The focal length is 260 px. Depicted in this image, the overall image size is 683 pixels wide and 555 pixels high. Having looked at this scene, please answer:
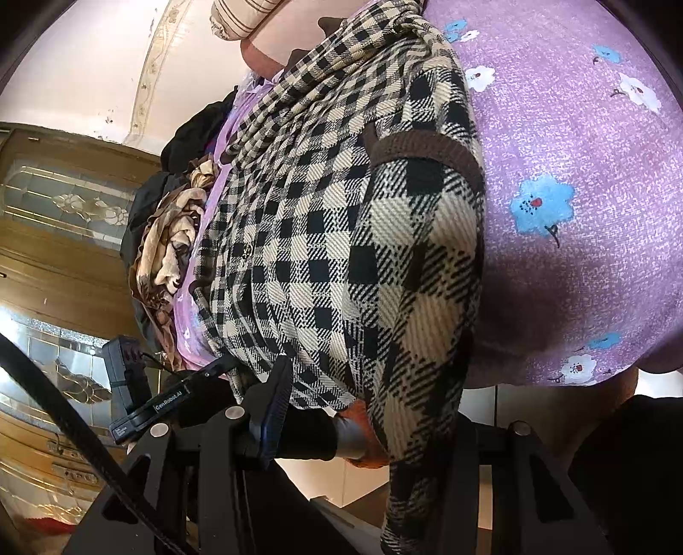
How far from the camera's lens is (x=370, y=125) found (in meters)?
0.13

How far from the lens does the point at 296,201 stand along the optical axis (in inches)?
6.49

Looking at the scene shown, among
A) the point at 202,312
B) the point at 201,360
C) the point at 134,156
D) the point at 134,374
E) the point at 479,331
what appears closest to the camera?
the point at 479,331

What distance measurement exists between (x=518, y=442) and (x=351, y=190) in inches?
5.34

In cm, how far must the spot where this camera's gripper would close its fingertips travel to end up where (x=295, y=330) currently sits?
5.2

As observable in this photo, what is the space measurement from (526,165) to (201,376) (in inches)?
12.58

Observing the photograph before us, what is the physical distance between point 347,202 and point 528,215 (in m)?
0.09

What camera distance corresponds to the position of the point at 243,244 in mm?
226

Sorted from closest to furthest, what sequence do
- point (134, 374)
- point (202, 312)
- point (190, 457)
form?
point (190, 457), point (134, 374), point (202, 312)

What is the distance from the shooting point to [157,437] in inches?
2.38

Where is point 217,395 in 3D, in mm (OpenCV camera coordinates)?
(-137, 116, 261)

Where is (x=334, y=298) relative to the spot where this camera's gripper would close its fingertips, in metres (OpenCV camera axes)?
(-0.003, -0.034, 0.016)

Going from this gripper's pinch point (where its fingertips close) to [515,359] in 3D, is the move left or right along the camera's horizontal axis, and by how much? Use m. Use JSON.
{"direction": "right", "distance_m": 0.083}

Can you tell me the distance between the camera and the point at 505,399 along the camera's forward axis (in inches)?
16.51

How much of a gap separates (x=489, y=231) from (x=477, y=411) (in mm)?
505

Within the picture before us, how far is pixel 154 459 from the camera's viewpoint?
50 mm

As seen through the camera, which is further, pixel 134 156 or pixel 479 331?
pixel 134 156

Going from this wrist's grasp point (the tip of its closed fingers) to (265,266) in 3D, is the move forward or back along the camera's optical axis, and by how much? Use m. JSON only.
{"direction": "forward", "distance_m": 0.058}

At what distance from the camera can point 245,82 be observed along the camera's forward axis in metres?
0.63

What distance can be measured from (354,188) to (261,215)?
0.372 feet

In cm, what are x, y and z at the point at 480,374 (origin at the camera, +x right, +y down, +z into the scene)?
(7.4, 4.2, 11.8)

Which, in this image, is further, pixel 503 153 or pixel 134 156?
pixel 134 156

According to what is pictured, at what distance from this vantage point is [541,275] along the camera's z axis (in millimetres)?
72

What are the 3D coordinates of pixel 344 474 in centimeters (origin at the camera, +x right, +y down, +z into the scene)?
(2.0, 51.7, 62.3)

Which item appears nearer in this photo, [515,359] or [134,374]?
[515,359]

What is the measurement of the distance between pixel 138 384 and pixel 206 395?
0.08m

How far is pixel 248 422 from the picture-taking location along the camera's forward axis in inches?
2.96
